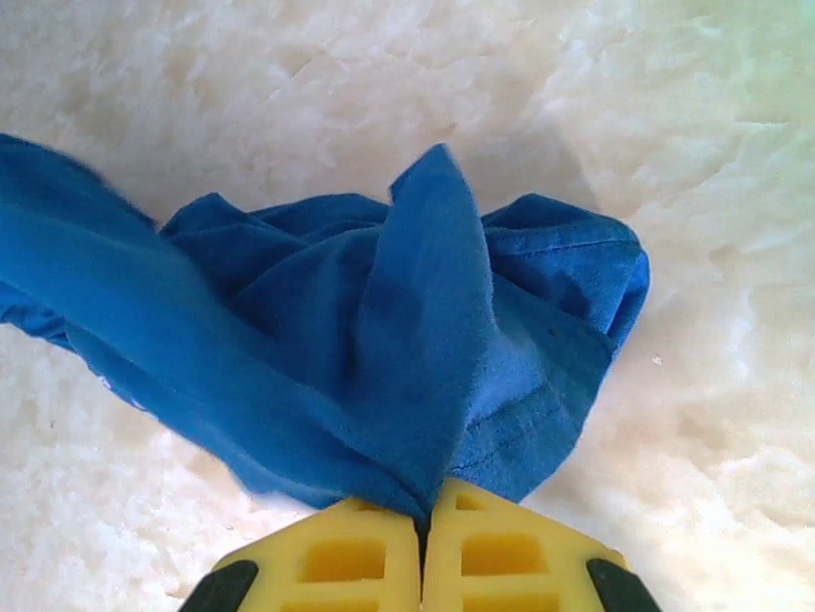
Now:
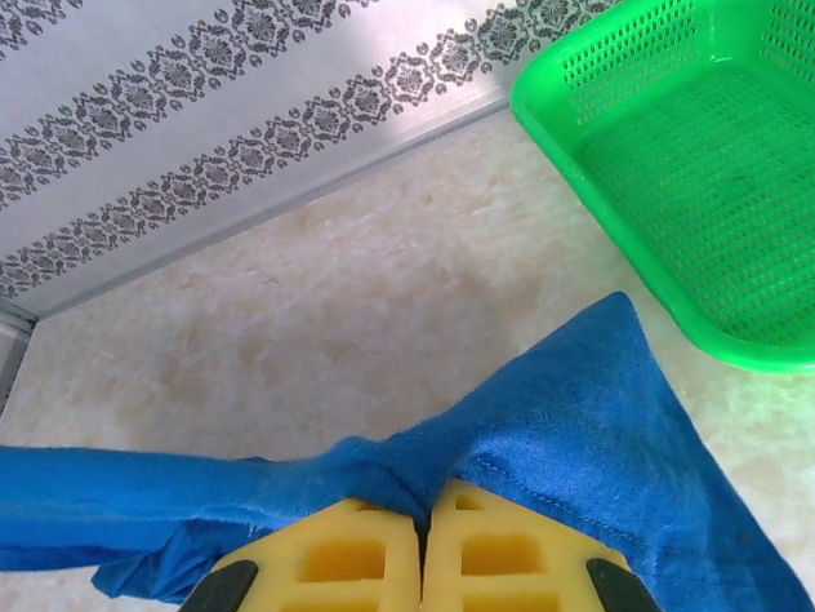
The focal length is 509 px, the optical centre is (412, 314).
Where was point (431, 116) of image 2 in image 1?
out of view
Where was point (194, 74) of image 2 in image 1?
out of view
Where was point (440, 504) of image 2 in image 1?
on the gripper
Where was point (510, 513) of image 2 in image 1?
on the gripper
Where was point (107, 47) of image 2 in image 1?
out of view
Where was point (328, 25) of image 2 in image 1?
out of view
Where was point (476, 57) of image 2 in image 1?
out of view
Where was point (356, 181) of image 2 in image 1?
out of view
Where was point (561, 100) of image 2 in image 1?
out of view
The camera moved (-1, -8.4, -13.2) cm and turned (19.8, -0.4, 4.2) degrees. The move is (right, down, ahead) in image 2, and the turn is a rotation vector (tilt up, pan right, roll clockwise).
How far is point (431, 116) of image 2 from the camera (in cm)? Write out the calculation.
In image 1: out of view, so can't triangulate
Depth ≈ 65.6 cm
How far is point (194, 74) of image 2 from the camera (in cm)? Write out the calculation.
In image 1: out of view, so can't triangulate
Depth ≈ 58.5 cm
